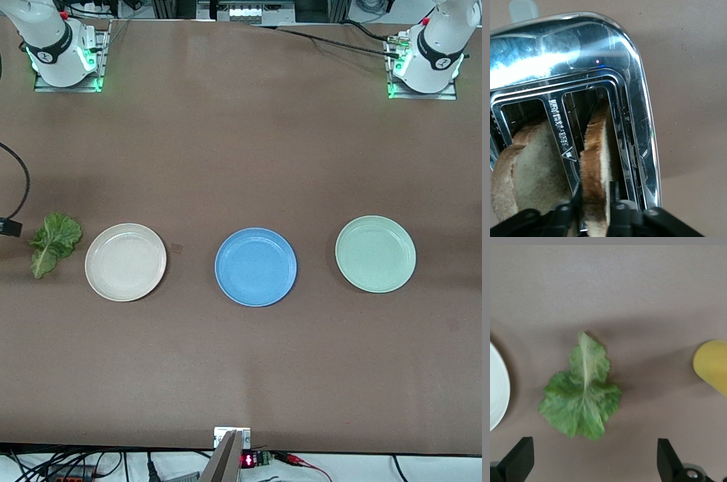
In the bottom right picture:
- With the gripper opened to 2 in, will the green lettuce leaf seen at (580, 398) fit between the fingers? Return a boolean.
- false
